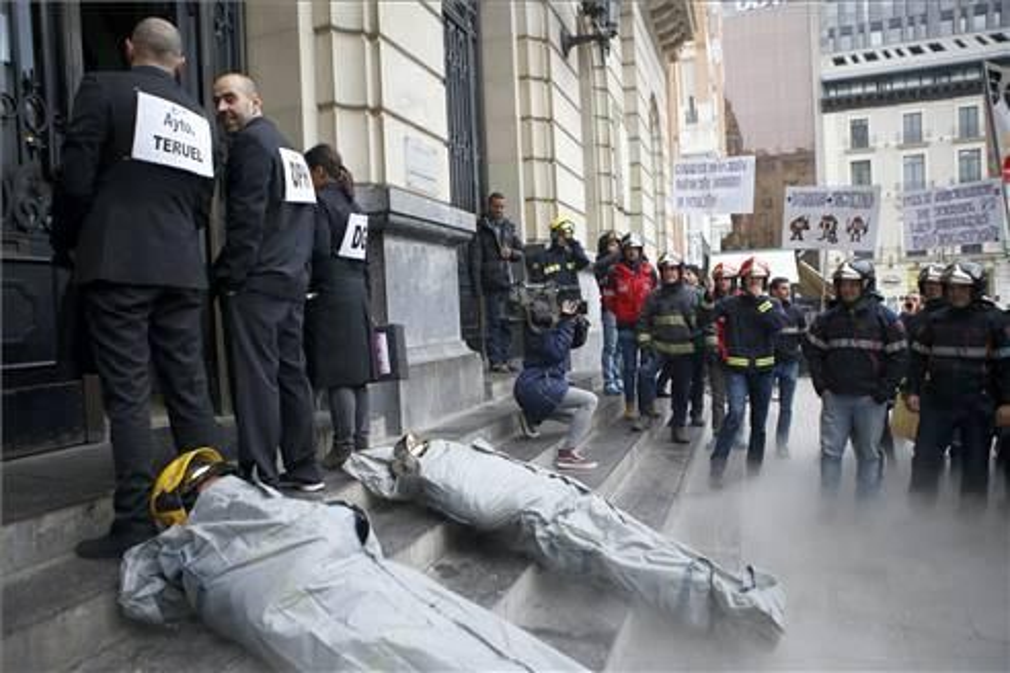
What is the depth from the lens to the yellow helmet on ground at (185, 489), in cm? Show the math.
Edges: (222, 453), (154, 521)
Real size across the view ≈ 34.4 cm
Size in the image = √((222 - 154)² + (521 - 453)²) = 96 px
Focal length ≈ 820 px
Depth = focal length · real size / size in the image = 820 · 34.4 / 96 = 293.8 cm
